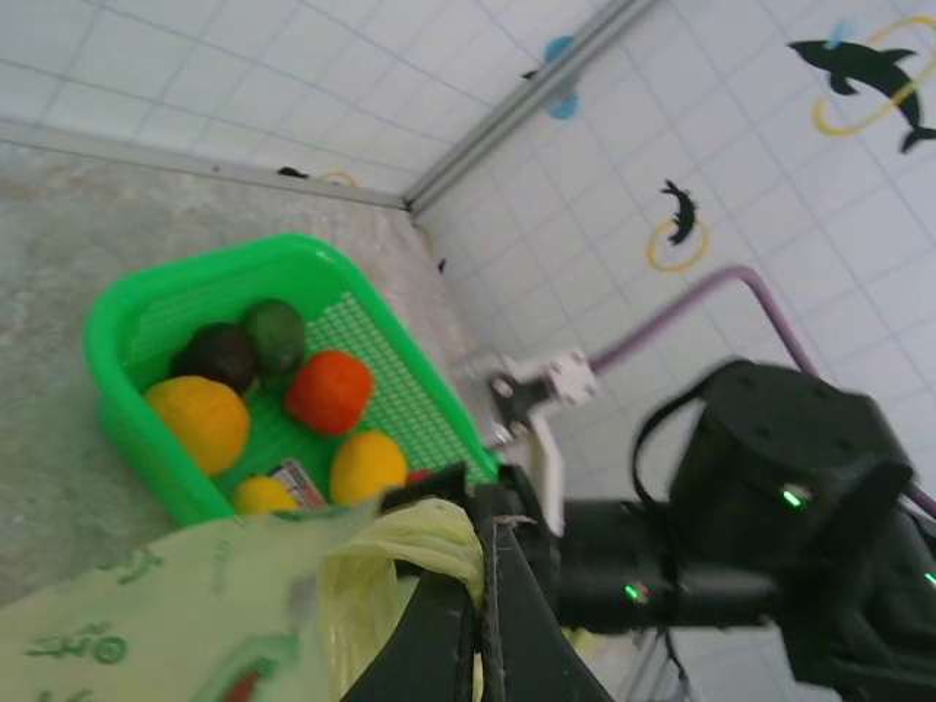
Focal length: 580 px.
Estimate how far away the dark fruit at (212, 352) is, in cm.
42.5
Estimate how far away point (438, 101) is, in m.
0.749
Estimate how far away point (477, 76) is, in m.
0.740
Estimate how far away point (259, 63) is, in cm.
55.5
